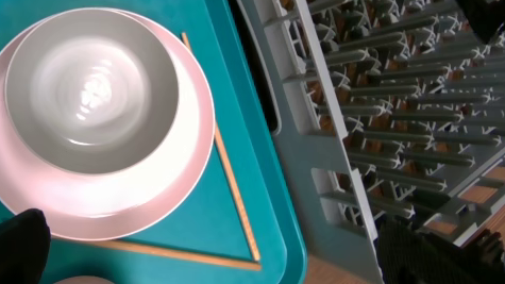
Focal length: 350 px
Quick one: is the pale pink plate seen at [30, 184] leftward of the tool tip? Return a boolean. true
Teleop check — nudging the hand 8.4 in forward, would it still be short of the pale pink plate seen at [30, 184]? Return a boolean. false
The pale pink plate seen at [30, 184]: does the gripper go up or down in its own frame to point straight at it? down
